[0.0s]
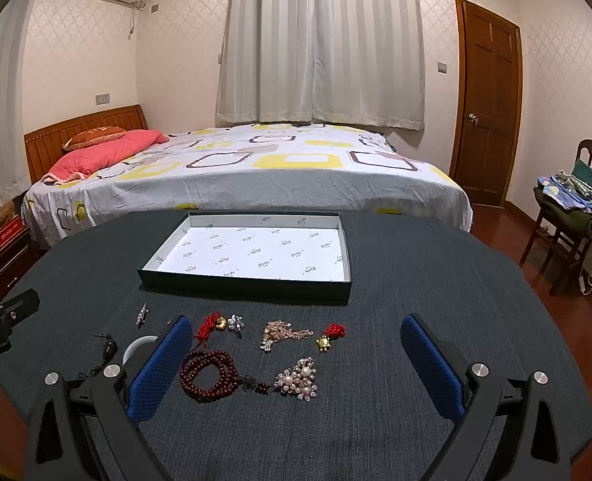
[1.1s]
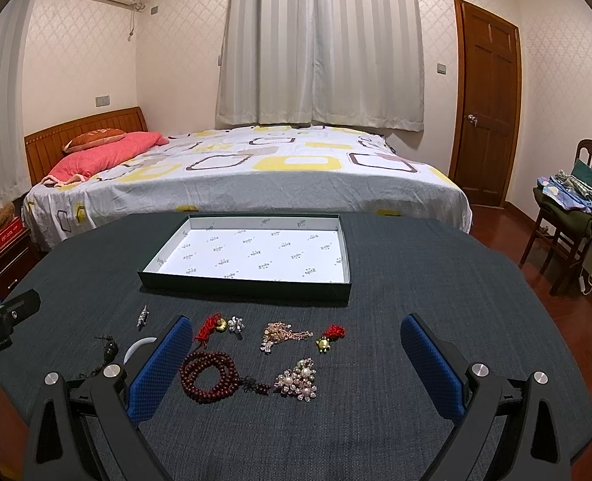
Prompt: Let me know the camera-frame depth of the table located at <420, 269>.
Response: 15.9 inches

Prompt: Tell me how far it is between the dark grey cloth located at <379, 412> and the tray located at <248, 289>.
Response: 9.0 inches

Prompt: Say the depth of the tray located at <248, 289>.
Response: 13.3 inches

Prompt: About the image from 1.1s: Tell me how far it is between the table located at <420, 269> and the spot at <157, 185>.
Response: 30.0 inches

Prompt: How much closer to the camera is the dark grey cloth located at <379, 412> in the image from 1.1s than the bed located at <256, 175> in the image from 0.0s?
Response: 18.4 inches

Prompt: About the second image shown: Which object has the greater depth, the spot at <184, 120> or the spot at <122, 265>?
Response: The spot at <184, 120>

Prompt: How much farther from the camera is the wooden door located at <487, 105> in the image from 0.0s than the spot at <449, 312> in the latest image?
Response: 47.7 inches

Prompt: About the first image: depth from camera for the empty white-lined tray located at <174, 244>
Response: 18.3 inches

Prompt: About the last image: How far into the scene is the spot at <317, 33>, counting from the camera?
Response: 57.3 inches

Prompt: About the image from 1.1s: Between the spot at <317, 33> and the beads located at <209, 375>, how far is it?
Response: 84.6 inches

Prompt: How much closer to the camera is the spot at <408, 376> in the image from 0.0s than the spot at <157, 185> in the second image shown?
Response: 18.9 inches

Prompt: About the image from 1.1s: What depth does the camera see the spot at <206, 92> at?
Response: 71.7 inches

